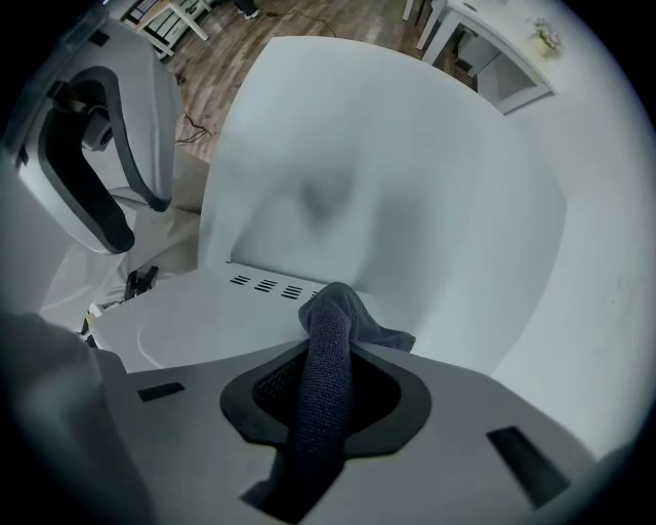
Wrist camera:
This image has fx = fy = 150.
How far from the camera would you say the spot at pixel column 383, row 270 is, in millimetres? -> Estimated at 271 mm.
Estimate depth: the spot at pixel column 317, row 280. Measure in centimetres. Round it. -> The spot at pixel column 317, row 280 sits about 28 cm away.
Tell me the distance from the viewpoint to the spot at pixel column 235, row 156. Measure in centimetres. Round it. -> About 23 cm.
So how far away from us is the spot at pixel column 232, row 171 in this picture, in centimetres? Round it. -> 24 cm or so.
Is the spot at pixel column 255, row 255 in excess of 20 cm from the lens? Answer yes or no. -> Yes
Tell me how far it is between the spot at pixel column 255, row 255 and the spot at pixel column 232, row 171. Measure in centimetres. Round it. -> My estimate is 17 cm.
